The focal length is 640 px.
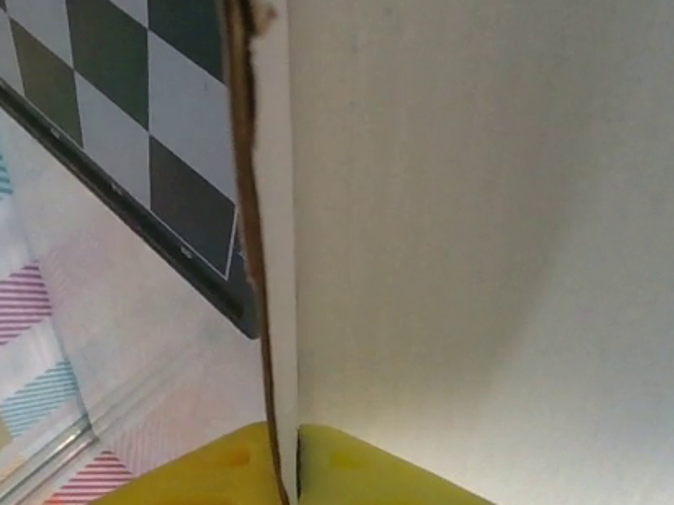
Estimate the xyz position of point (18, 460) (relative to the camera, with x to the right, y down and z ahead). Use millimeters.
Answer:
(-378, 248, 742)

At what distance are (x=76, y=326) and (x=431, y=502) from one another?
1.790ft

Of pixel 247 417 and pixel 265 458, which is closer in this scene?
pixel 265 458

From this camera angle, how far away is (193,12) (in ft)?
0.51

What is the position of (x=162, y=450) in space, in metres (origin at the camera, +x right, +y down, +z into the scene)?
(-0.161, 0.182, 0.588)

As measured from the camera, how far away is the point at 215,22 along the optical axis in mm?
151

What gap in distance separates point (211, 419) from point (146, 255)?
0.14 meters

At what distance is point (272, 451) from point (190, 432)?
448 millimetres

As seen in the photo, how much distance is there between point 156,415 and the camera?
21.32 inches

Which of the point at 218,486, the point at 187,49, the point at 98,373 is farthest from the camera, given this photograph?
the point at 98,373

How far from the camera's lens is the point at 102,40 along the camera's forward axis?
7.40 inches

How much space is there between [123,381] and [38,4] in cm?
41.1

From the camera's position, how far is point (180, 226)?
223 mm

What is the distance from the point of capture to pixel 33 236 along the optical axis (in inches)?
19.56

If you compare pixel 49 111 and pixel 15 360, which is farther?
pixel 15 360

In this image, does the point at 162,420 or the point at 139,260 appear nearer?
the point at 139,260

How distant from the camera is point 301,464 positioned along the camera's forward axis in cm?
8.1

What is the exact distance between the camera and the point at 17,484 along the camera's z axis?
0.75 meters

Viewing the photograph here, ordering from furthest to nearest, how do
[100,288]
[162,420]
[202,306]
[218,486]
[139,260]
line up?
[162,420] → [100,288] → [139,260] → [202,306] → [218,486]

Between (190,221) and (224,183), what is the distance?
0.106 ft

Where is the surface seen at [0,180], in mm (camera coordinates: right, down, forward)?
(-259, -55, 470)

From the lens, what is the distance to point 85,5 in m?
0.18
